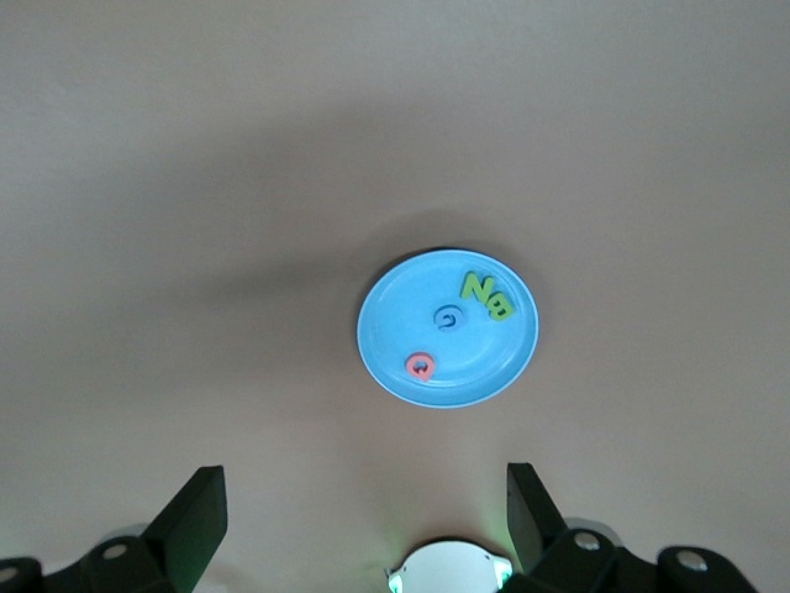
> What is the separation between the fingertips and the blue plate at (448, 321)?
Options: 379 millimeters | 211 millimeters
379 millimeters
